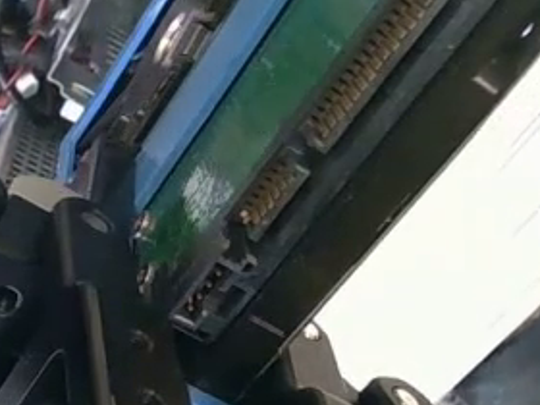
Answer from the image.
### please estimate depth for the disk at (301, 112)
10.3 centimeters

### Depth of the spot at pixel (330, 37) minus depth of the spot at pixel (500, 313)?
-44.9 centimeters

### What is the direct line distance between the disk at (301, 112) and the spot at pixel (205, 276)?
2.6 centimeters

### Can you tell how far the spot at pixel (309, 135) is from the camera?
10.3 centimeters

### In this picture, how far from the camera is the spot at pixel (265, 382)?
11.3 centimeters

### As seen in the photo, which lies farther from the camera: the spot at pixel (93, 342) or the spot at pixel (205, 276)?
the spot at pixel (205, 276)

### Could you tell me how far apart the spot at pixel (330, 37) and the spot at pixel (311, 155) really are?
1.6 centimeters

